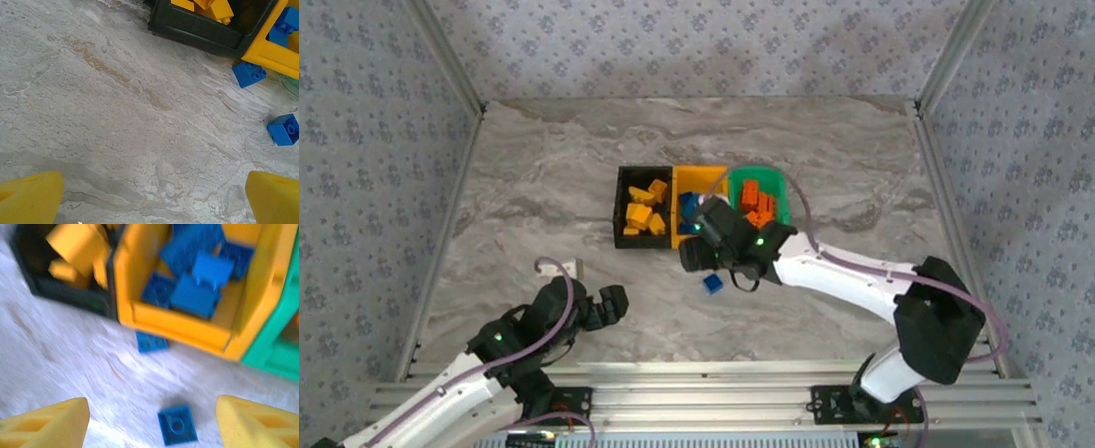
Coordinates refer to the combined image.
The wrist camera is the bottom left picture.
the blue brick @ <176, 424> left or right of hand ... Right.
sideways and up-down TCP shift to the yellow bin @ <177, 329> ... Right 2.5 centimeters, up 0.6 centimeters.
end effector approach offset of the yellow bin @ <177, 329> ... 8.5 centimeters.
forward reach from the jaw tips to the blue brick @ <176, 424> ... 5.0 centimeters.
